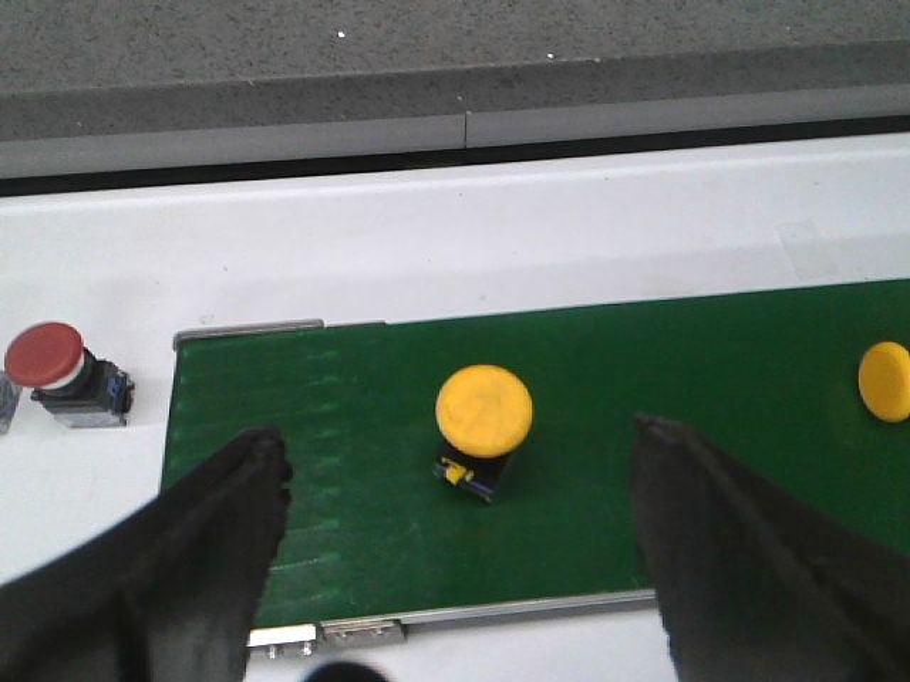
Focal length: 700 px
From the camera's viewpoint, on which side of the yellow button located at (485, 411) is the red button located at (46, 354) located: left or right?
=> Left
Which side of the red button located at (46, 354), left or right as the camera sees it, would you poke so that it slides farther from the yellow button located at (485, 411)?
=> Right
